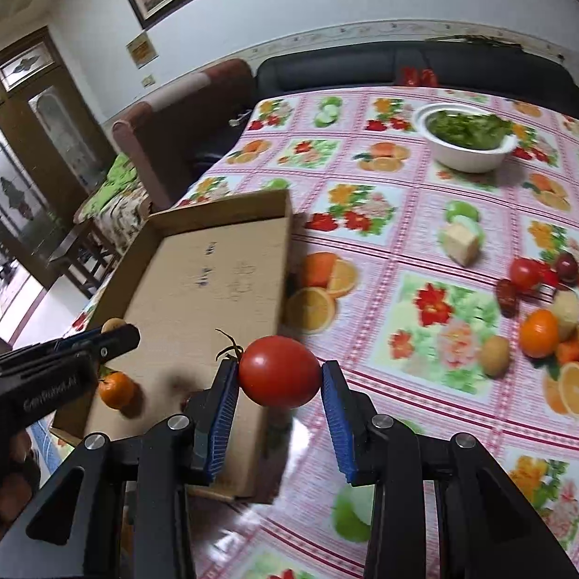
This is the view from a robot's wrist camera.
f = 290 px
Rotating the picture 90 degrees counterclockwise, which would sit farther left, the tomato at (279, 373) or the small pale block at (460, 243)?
the small pale block

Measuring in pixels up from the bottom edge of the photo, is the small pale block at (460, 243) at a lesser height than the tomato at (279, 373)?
no

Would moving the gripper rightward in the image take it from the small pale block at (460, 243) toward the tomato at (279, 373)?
no

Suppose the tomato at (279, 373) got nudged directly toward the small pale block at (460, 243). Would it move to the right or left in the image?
right

